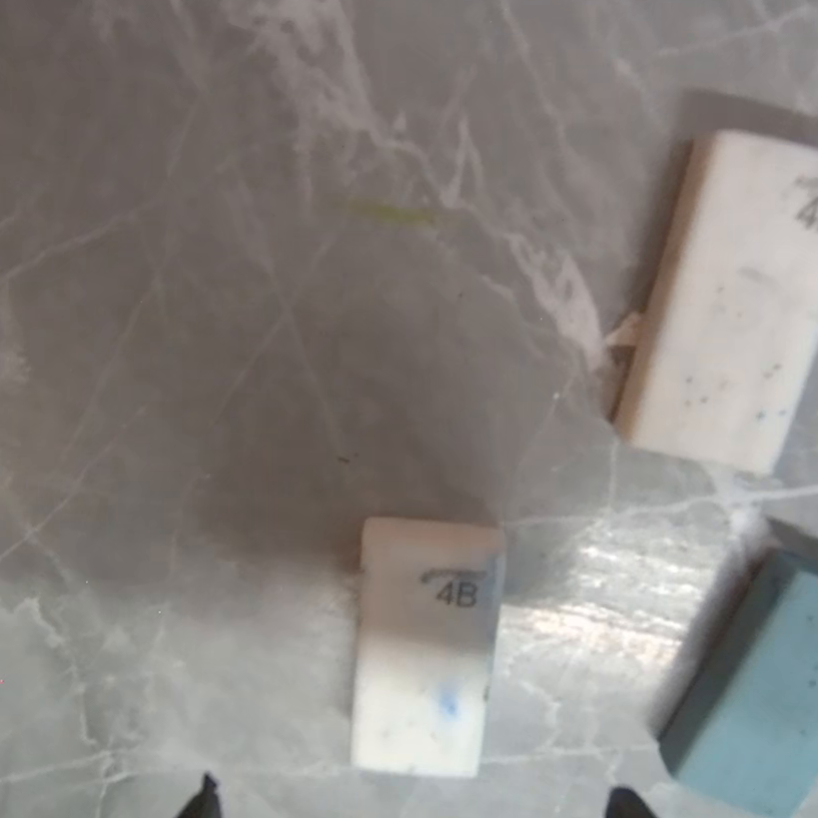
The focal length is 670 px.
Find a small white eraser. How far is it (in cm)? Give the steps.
Position in the image: (428, 648)
Endpoints: (417, 775), (435, 521)
Apparent size = sqrt((435 - 417)^2 + (775 - 521)^2) = 255 px
Real size: about 4.5 cm
Distance = focal length * real size / apparent size = 670 * 4.5 / 255 = 11.8 cm
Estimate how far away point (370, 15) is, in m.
0.098
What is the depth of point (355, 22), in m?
0.099
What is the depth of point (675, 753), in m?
0.126
